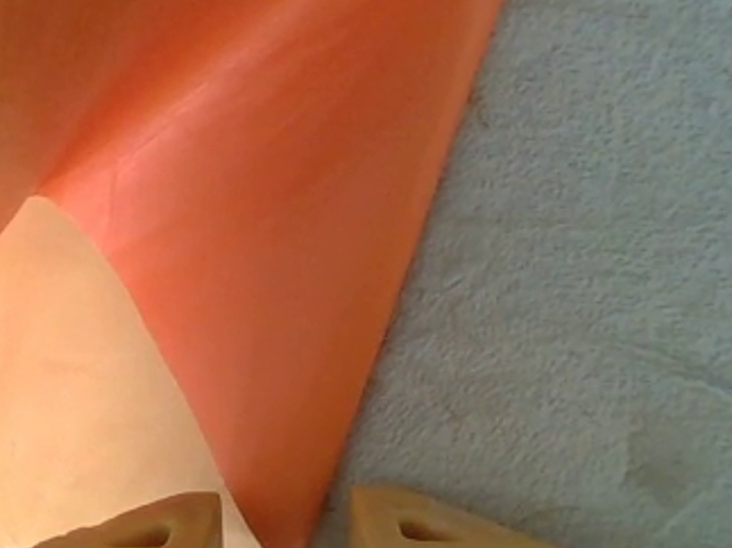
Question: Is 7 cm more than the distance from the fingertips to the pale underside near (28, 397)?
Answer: Yes.

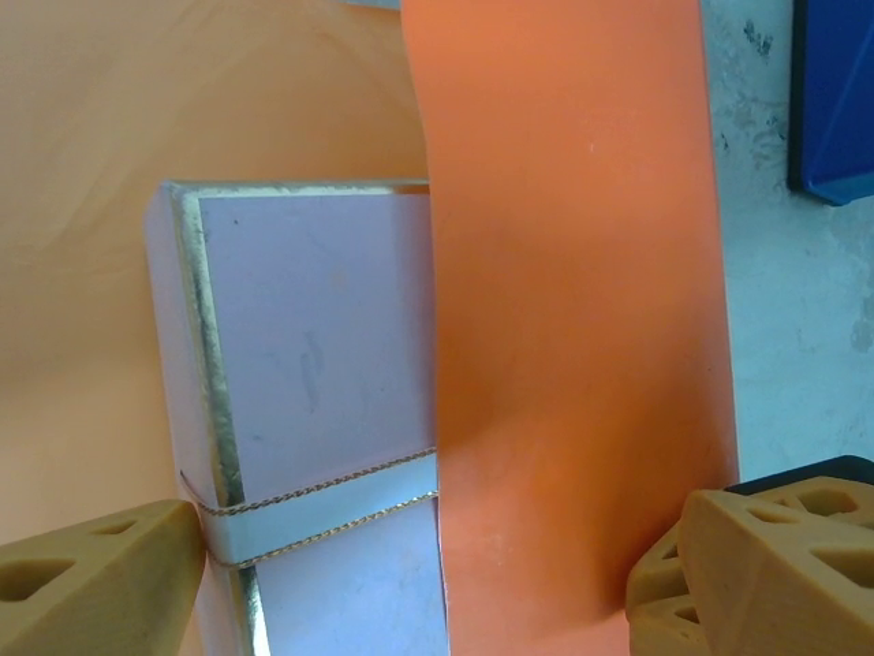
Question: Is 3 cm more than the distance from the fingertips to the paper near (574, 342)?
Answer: No.

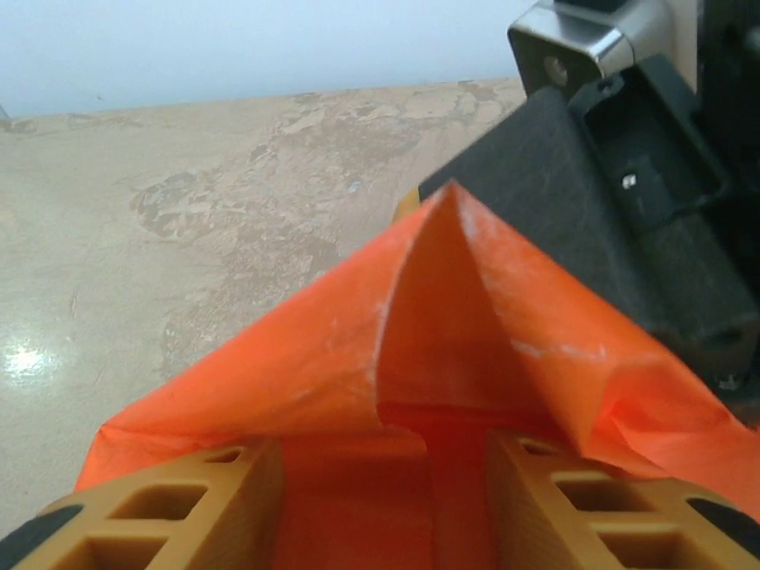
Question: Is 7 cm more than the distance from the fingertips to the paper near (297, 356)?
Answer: Yes.

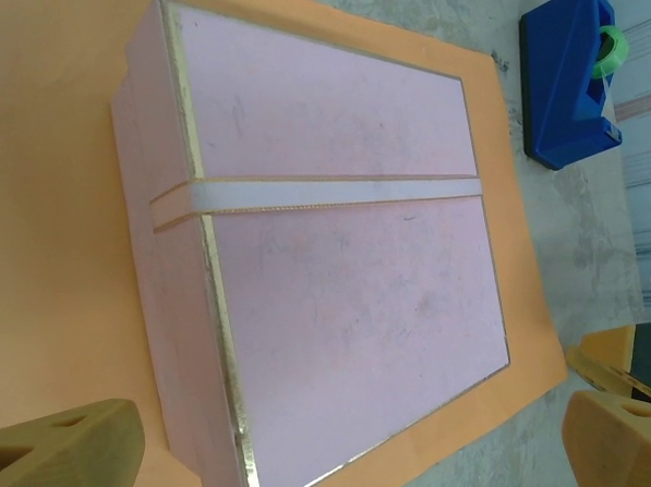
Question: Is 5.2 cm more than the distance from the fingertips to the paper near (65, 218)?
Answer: No.

